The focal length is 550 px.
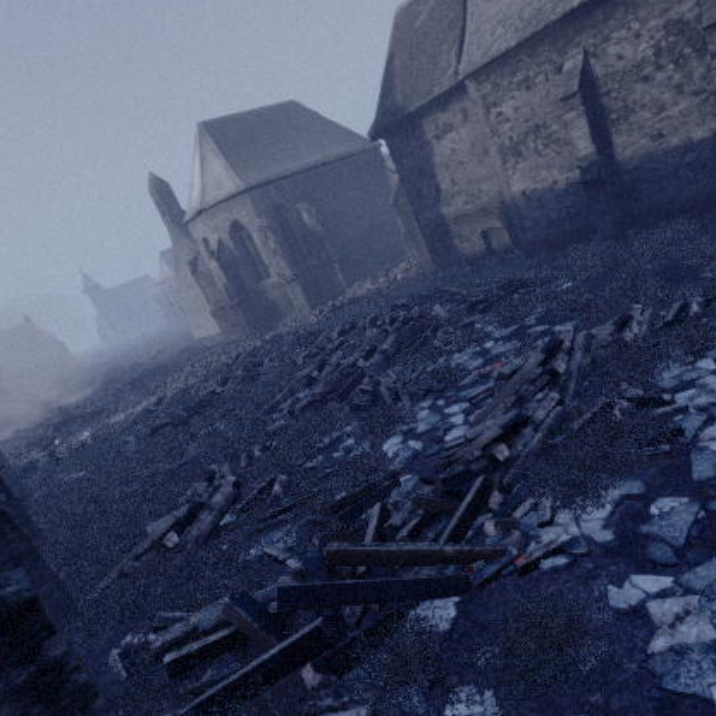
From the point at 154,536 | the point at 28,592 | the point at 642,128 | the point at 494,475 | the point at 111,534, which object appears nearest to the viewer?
the point at 28,592

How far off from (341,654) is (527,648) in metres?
1.75

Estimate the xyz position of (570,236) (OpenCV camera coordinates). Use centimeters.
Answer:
(777, -438, 1923)

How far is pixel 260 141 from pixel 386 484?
2993 cm

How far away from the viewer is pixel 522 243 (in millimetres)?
21048

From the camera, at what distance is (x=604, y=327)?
898 cm

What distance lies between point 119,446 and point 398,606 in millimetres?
14997

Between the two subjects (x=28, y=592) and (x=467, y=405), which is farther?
(x=467, y=405)

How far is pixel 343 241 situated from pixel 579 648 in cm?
3158

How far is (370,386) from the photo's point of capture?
12.9 meters

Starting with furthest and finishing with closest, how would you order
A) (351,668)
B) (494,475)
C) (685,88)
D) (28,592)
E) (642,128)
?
(642,128)
(685,88)
(494,475)
(351,668)
(28,592)

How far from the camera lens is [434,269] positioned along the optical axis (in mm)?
27408

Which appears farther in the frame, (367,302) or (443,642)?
(367,302)

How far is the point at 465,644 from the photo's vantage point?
15.1 ft

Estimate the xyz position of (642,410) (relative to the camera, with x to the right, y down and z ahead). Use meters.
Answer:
(3.60, 0.66, 6.55)

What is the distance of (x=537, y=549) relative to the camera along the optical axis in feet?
17.7

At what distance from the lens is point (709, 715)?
10.9 ft

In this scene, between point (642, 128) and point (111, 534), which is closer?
point (111, 534)

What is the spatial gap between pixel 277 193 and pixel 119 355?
57.6m

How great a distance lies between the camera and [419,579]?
17.9ft

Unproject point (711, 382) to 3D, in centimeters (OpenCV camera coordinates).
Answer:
(471, 33, 680)

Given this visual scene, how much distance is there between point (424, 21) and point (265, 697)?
25.3 meters

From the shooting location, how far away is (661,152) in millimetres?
15532
